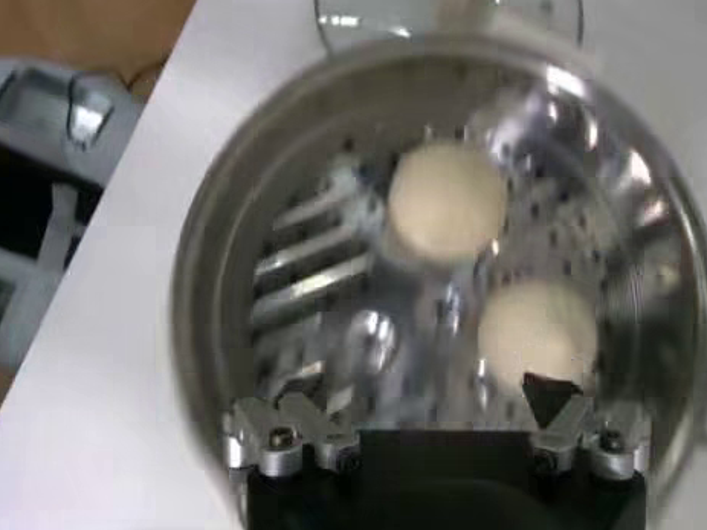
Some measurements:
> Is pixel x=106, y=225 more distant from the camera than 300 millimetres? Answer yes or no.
yes
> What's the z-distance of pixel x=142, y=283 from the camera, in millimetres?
about 469 millimetres
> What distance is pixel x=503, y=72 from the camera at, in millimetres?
about 288 millimetres
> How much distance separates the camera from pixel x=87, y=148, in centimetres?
about 99.7 centimetres
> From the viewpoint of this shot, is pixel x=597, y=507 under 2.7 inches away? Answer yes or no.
no
